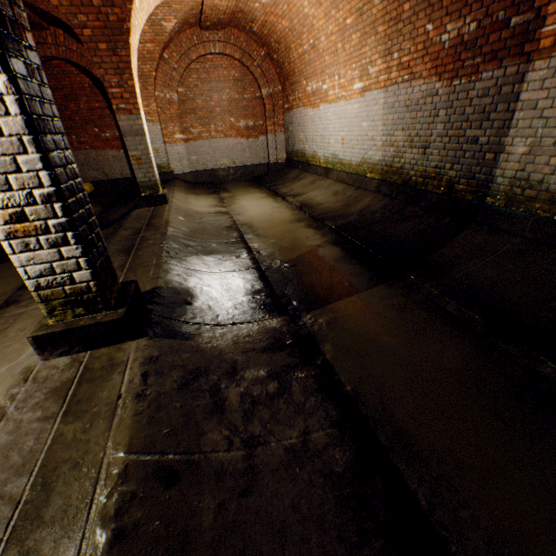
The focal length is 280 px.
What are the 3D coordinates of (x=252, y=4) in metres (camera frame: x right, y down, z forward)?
(-0.67, -7.16, 7.29)

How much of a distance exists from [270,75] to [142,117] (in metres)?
6.38

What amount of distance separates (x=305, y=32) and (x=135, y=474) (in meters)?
9.14

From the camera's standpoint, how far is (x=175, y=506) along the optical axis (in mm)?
1283

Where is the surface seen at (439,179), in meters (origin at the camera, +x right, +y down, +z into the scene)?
(2.61, -1.60, 4.51)

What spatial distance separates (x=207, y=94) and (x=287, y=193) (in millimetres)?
5369

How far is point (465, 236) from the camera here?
12.5ft

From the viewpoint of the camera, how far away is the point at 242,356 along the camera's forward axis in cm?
234

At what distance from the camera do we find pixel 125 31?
4.88 m

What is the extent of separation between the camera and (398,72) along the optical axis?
4836 millimetres

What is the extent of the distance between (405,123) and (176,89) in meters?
8.18

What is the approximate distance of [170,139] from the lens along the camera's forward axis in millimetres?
9961

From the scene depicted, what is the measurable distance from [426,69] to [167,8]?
7.00 meters

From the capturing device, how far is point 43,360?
202 centimetres

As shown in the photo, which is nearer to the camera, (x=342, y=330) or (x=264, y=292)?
(x=342, y=330)

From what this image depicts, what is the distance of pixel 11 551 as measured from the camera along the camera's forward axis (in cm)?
108

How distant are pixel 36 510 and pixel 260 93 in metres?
12.3

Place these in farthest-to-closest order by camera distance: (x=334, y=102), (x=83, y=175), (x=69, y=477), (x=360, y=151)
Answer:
(x=83, y=175), (x=334, y=102), (x=360, y=151), (x=69, y=477)

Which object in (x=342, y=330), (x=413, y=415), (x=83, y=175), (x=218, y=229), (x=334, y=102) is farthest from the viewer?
(x=83, y=175)

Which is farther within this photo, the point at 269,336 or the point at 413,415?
the point at 269,336

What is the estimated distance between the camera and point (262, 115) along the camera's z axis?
10859 millimetres

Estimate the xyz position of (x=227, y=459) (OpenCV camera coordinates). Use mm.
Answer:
(-285, 1015, 1558)

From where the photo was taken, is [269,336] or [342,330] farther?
[342,330]
